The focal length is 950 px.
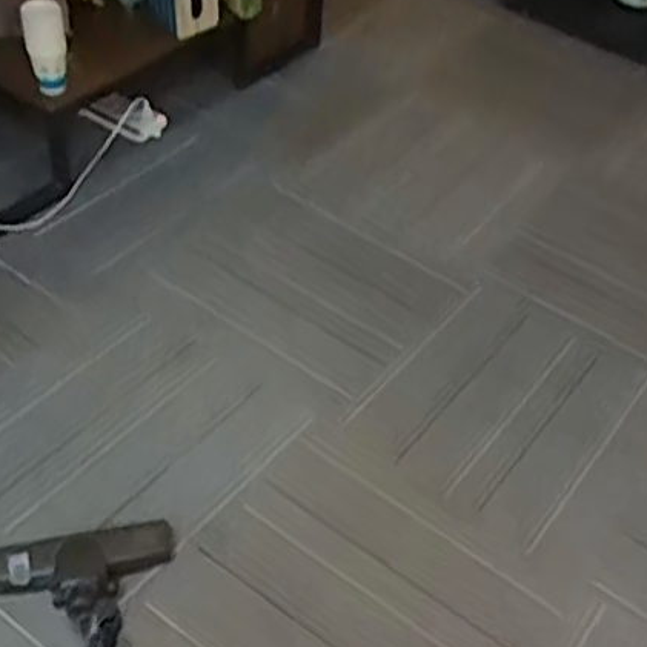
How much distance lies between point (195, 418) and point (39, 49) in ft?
2.449

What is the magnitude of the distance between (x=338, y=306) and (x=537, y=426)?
1.401 ft

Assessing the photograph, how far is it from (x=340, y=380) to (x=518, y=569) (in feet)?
1.448

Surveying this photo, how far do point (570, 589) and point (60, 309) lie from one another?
41.20 inches

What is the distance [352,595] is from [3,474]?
562 millimetres

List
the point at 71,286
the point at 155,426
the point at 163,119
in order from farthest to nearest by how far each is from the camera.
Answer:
the point at 163,119 > the point at 71,286 > the point at 155,426

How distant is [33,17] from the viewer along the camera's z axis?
68.58 inches

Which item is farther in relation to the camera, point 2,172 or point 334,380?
point 2,172

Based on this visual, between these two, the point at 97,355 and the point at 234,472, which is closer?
the point at 234,472

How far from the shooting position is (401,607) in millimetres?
1387

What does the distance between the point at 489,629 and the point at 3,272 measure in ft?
3.567

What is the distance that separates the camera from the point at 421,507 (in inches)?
59.09

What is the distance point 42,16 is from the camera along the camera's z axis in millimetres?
1729

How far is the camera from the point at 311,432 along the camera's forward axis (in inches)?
61.04

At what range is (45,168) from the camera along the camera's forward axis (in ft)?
6.148

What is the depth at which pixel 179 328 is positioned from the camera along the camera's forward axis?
5.666 ft

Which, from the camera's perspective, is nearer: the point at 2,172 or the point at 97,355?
the point at 97,355

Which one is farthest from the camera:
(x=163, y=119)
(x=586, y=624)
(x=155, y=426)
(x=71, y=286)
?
(x=163, y=119)

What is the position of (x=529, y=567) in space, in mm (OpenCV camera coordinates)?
(319, 379, 1443)

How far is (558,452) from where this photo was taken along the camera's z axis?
5.369 ft

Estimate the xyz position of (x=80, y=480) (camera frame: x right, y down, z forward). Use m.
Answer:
(-0.364, 0.236, 1.434)

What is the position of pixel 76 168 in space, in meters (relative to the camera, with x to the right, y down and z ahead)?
(-0.493, -0.309, 1.925)

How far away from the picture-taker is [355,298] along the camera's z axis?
1.789 metres
